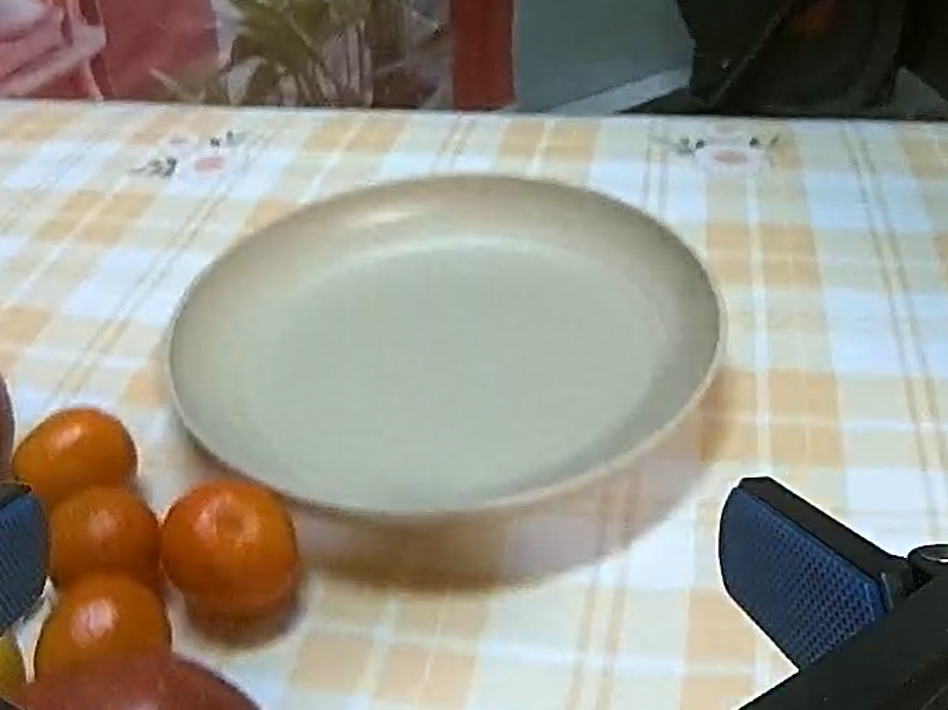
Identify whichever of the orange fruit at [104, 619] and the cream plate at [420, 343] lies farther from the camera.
The cream plate.
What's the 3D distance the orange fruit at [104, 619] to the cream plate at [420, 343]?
Approx. 16.6 centimeters.
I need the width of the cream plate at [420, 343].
Approx. 19.4 centimeters.
